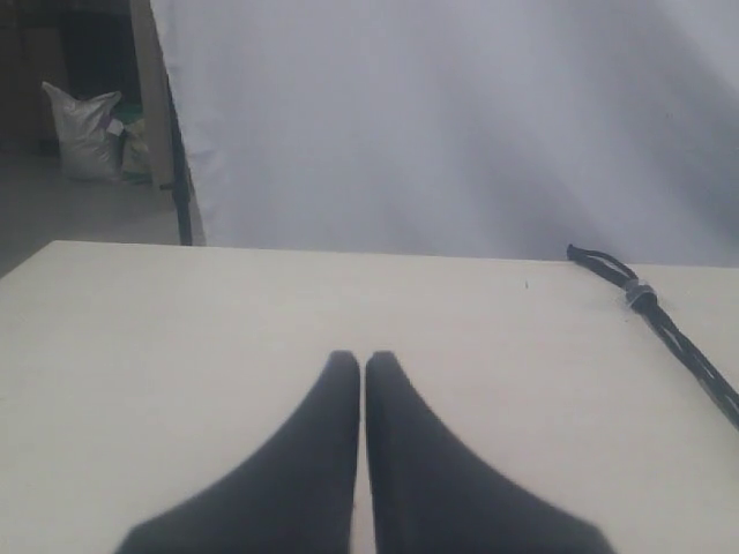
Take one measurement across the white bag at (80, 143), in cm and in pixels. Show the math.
True size ≈ 41.5 cm
Edge pixels: (80, 178), (81, 100)
Size in pixels = sqrt((81 - 80)^2 + (178 - 100)^2) = 78 px
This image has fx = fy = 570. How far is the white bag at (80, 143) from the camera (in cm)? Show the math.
Distance = focal length * true size / size in pixels = 570 * 41.5 / 78 = 303.3 cm
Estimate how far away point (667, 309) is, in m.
0.624
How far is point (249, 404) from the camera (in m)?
0.455
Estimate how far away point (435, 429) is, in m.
0.084
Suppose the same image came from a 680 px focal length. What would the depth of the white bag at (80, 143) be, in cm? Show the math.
Distance = focal length * true size / size in pixels = 680 * 41.5 / 78 = 361.8 cm
